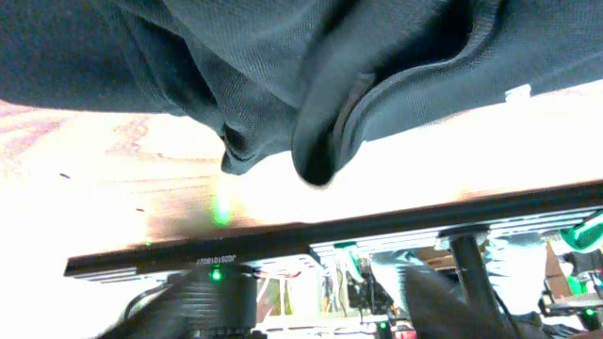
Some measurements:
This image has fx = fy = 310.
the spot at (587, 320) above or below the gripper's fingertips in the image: Below.
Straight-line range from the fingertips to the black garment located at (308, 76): 0.07 m.
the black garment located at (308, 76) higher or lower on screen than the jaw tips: Higher.
